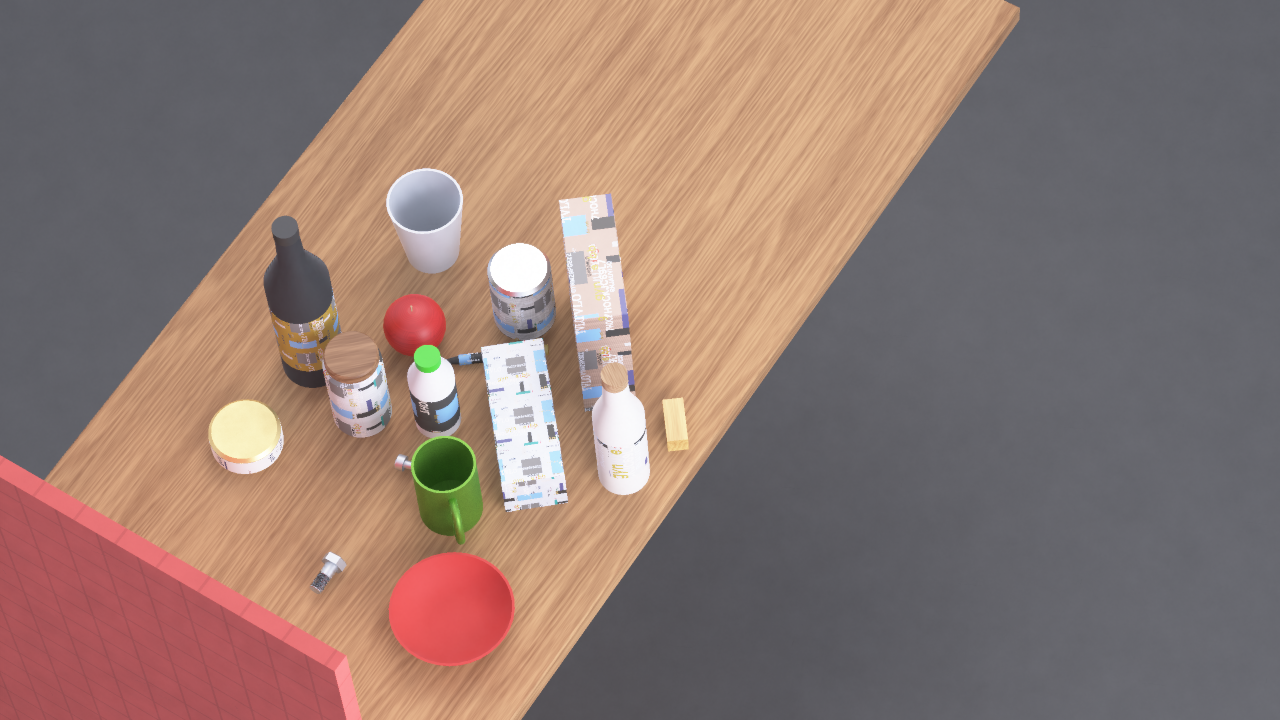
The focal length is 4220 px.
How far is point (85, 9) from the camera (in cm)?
634.2
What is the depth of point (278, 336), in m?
4.891
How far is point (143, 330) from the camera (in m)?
6.060
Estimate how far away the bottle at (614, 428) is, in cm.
478.8
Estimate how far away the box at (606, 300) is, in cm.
484.5
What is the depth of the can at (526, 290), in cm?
483.3
